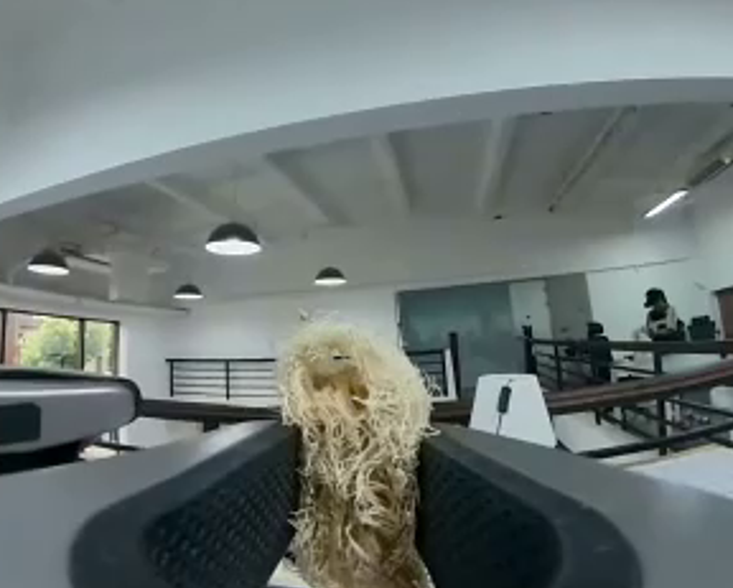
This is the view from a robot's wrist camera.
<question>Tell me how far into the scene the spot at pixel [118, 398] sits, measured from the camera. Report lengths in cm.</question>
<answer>18 cm, roughly.</answer>
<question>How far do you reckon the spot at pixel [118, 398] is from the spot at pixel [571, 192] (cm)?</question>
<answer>It comes to 612 cm.</answer>
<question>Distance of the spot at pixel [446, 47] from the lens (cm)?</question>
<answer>Roughly 137 cm from the viewpoint.</answer>
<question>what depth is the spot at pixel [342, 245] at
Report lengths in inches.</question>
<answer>Somewhere near 246 in.</answer>
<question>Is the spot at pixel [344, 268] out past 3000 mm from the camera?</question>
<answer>yes</answer>
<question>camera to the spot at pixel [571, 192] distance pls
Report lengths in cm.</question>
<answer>About 519 cm.</answer>
